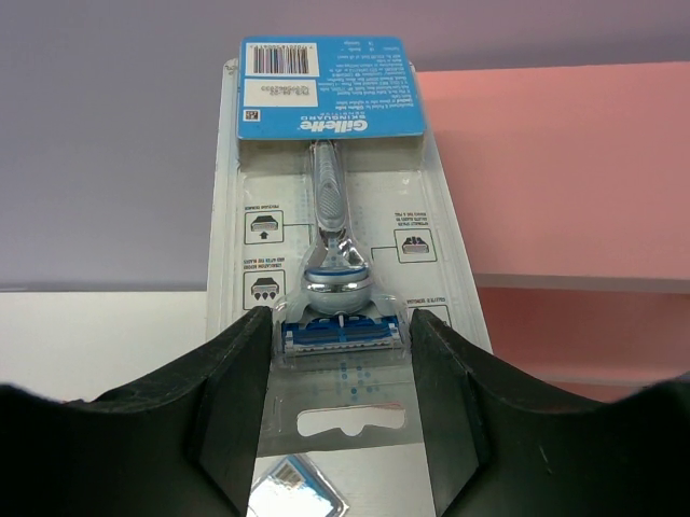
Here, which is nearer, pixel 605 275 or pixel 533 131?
pixel 605 275

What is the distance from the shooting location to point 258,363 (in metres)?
0.124

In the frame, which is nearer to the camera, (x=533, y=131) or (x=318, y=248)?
(x=318, y=248)

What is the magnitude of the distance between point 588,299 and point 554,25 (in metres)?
0.235

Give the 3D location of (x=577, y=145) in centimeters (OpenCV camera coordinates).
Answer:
(14.9, -7.1, 26.7)

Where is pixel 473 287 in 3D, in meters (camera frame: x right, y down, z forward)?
(0.051, 0.012, 0.164)

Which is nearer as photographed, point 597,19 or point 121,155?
point 597,19

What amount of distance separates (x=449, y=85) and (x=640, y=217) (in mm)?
158

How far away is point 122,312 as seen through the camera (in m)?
0.671

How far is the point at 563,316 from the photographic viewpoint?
382mm

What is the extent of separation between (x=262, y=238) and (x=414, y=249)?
0.061 m

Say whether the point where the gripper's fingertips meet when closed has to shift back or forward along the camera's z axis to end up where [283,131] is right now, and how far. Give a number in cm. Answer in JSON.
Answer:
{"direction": "forward", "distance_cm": 2.4}

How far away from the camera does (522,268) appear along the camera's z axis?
8.92 inches

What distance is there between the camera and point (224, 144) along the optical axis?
0.192m

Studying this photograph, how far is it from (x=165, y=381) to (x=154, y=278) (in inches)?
25.26

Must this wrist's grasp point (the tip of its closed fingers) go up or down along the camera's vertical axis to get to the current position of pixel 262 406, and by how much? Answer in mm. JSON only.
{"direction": "down", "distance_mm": 27}

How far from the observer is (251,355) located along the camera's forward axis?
0.382 feet

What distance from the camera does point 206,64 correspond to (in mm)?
340

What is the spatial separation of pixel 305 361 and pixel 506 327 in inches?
11.38

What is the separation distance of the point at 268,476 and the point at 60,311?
44.4cm

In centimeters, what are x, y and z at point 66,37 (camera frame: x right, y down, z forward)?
(-21.4, -17.0, 32.5)

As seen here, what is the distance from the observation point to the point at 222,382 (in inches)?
3.52

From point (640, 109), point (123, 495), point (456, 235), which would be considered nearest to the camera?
point (123, 495)

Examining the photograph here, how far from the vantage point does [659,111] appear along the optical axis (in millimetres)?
273

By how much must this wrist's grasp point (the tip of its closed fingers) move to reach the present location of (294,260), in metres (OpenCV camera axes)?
(-0.016, -0.018, 0.015)

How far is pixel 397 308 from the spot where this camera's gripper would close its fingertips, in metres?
0.022

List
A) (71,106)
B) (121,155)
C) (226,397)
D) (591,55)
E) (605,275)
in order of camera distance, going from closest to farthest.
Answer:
(226,397) → (605,275) → (591,55) → (71,106) → (121,155)
